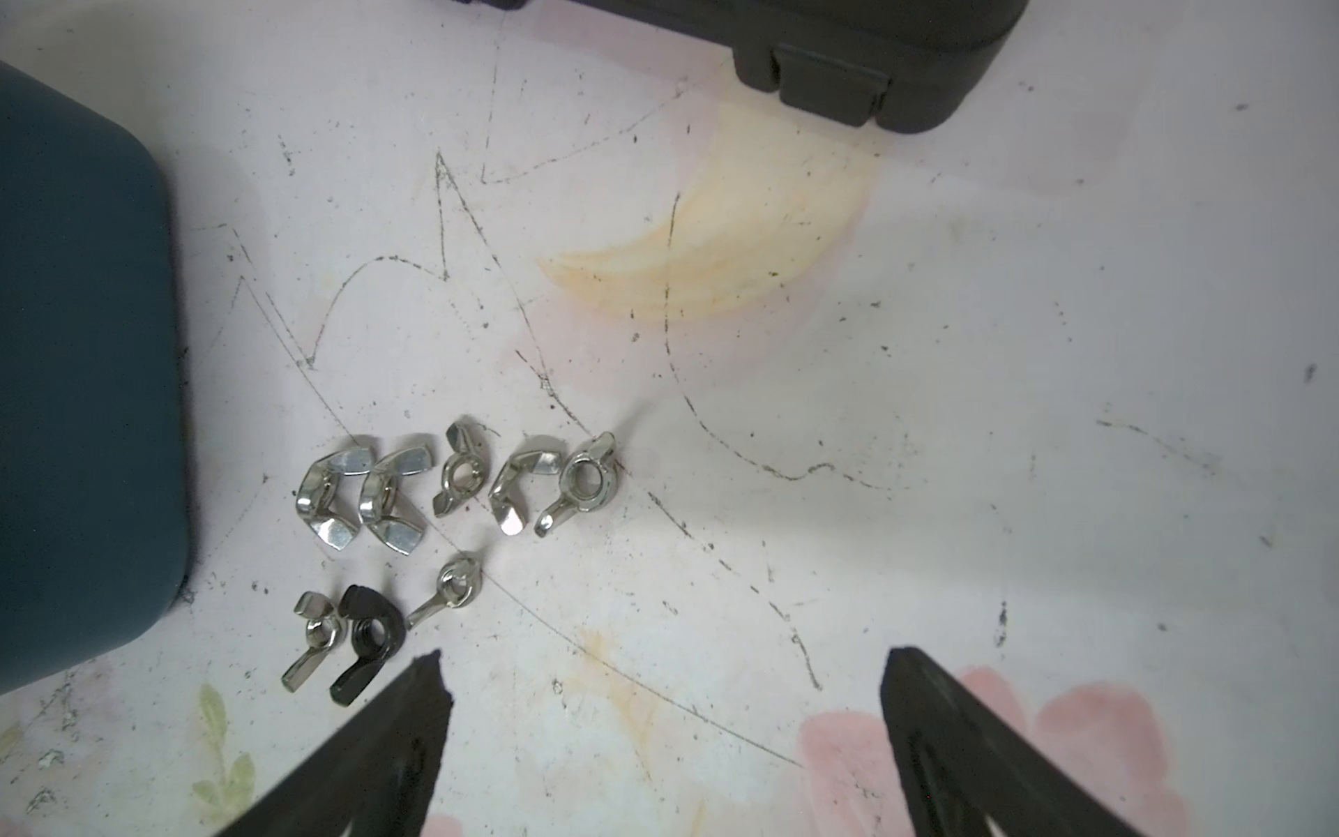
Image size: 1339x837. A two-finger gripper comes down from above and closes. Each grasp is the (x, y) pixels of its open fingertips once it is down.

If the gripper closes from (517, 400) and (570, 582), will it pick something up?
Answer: Yes

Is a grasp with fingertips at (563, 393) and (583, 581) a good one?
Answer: Yes

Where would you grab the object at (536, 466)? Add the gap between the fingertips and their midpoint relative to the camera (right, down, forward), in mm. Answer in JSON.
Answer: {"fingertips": [[551, 414], [573, 559]], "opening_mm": 49, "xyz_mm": [-36, 26, 169]}

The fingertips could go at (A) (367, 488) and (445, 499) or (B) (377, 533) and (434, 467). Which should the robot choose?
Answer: A

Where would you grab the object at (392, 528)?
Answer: [[355, 504], [450, 536]]

